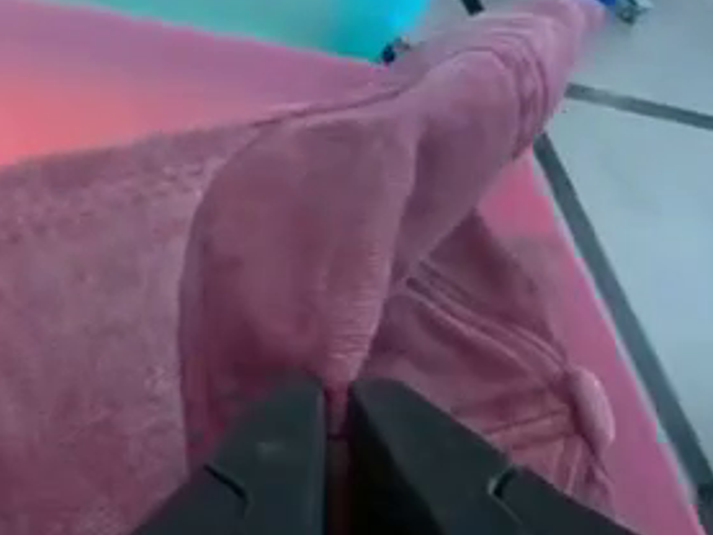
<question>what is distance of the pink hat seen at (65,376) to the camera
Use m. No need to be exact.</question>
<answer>0.11</answer>
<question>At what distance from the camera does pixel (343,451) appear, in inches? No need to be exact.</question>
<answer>4</answer>
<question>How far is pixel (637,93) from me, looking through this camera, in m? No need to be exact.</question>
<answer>2.28</answer>
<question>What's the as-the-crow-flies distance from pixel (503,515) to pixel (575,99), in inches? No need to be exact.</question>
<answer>85</answer>
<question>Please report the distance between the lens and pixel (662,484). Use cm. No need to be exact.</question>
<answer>19</answer>
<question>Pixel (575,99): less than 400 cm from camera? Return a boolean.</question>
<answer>True</answer>
